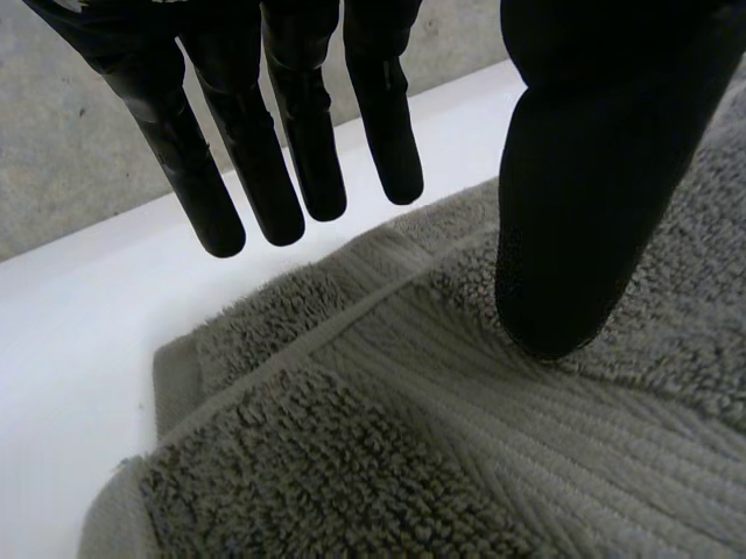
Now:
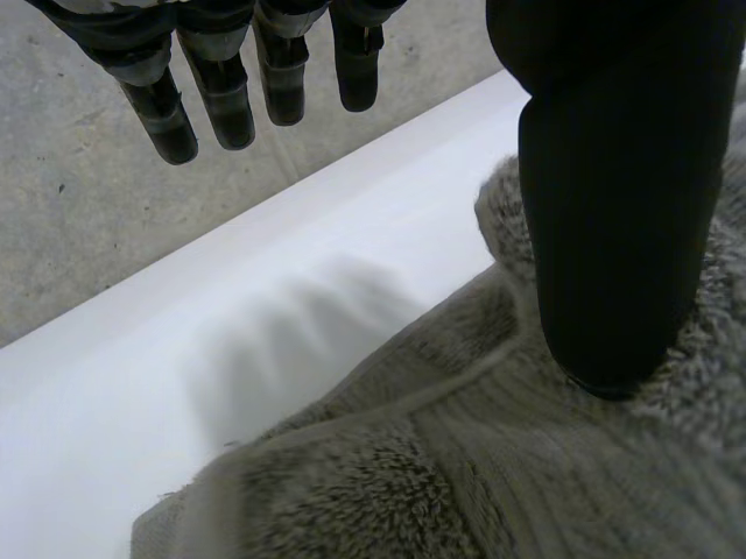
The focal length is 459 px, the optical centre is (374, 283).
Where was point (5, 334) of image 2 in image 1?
[15, 246]
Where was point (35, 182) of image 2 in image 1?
[58, 102]
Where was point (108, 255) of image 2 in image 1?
[120, 183]
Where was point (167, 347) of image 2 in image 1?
[171, 261]
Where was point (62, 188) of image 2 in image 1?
[82, 112]
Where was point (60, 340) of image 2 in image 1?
[68, 253]
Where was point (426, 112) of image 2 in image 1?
[438, 87]
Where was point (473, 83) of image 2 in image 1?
[488, 65]
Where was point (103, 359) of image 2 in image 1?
[109, 268]
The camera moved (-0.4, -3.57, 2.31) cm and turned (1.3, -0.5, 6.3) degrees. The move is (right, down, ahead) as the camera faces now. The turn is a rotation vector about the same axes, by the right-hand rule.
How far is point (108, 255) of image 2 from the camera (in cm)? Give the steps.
Match in image 1: (120, 183)
Lens distortion: small
Without the rotation = (120, 183) rotated by (-1.3, 0.5, -6.3) degrees = (117, 222)
Parallax in y = 222 − 255 = -33 px
Pixels from centre = 222 − 283 = -61 px
Depth = (focal length × move down − pixels from centre × move ahead) ÷ parallax = (459 × (-3.57) − (-61) × 2.31) ÷ (-33) = (-1638.63 − (-140.91)) ÷ (-33) = -1497.72 ÷ (-33) = 45.4 cm
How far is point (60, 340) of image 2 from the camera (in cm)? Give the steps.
Match in image 1: (68, 253)
Lens distortion: small
Without the rotation = (68, 253) rotated by (-1.3, 0.5, -6.3) degrees = (73, 297)
Parallax in y = 297 − 340 = -43 px
Pixels from centre = 297 − 283 = 14 px
Depth = (focal length × move down − pixels from centre × move ahead) ÷ parallax = (459 × (-3.57) − 14 × 2.31) ÷ (-43) = (-1638.63 − 32.34) ÷ (-43) = -1670.97 ÷ (-43) = 38.9 cm
